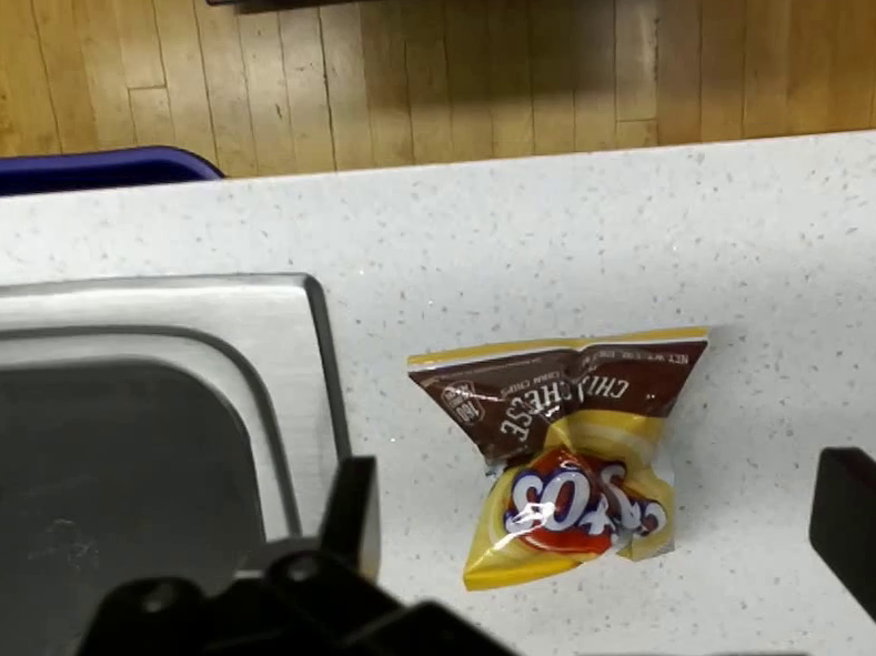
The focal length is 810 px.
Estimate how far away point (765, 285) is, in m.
0.364
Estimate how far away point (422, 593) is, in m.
0.424
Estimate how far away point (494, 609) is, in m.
0.424
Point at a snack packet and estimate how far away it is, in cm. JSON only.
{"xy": [556, 403], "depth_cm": 33.9}
